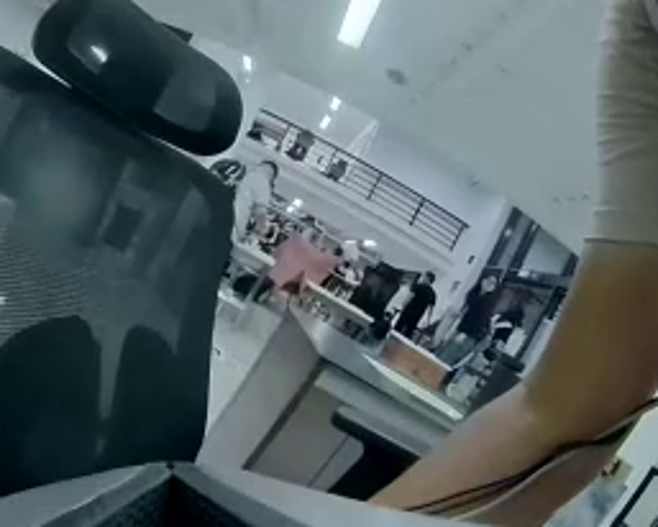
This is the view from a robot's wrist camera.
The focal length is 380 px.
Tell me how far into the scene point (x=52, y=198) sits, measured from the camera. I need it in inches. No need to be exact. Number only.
14

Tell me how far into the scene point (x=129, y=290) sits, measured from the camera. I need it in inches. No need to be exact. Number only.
19

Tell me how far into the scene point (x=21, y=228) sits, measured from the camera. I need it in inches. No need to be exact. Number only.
12

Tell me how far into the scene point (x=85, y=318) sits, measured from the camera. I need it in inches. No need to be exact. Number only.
16

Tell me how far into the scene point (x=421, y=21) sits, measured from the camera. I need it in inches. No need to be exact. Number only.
129

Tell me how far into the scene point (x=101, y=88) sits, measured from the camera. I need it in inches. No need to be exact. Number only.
16

